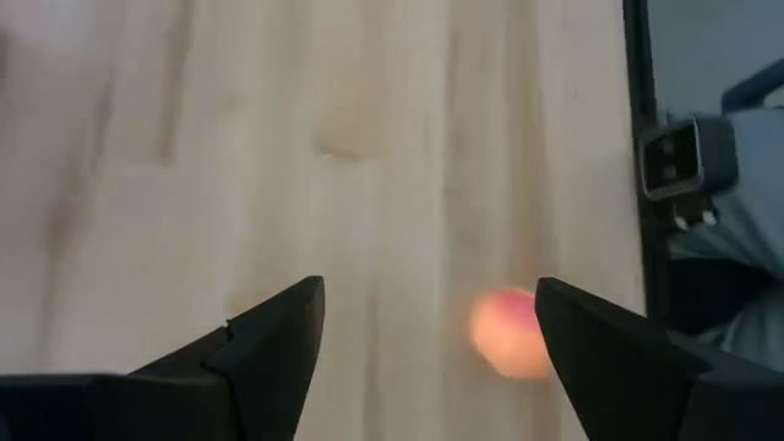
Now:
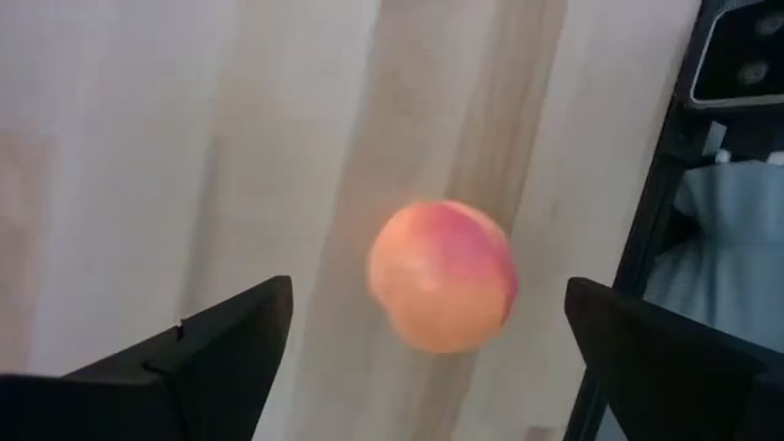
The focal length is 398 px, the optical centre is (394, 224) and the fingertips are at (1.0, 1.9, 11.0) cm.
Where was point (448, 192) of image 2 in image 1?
[509, 278]
